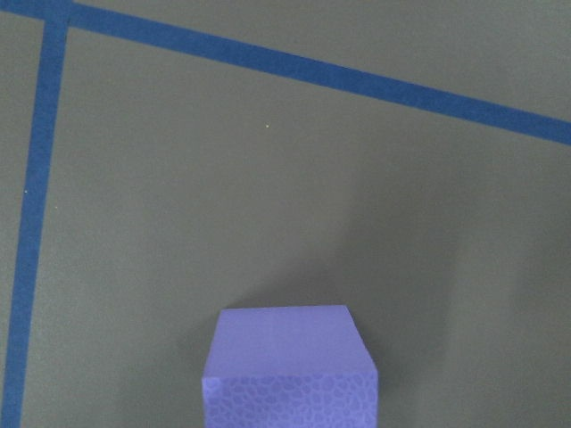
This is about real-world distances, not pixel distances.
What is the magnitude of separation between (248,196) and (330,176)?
1.54 inches

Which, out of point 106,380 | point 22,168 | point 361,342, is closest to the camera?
point 361,342

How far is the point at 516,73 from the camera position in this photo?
0.186 m

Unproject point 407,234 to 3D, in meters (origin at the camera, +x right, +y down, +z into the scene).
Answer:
(0.058, 0.009, 0.198)

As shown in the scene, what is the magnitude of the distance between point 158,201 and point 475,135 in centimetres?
14.9

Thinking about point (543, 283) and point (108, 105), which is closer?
point (108, 105)

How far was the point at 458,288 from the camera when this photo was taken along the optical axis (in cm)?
20.4

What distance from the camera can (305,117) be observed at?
7.33 inches

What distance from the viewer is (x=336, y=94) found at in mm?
185

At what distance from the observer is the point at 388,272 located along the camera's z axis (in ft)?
0.661

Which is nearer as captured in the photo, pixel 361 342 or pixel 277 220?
pixel 361 342

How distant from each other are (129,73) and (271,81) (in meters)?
0.062

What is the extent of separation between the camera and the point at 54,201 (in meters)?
0.190

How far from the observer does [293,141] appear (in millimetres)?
188

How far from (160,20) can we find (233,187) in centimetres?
7.8

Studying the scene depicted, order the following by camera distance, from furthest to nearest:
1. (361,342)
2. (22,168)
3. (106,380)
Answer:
(106,380)
(22,168)
(361,342)

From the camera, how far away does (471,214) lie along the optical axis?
0.197 meters

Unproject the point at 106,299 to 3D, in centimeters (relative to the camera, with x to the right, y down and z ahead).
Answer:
(-8.6, 4.0, 20.0)

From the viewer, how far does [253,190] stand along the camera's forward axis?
0.192m

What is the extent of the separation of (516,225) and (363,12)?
122 mm

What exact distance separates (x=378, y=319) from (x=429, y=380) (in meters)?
0.044

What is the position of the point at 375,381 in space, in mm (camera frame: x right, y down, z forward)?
(31, 58, 145)

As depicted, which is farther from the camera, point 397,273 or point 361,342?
point 397,273
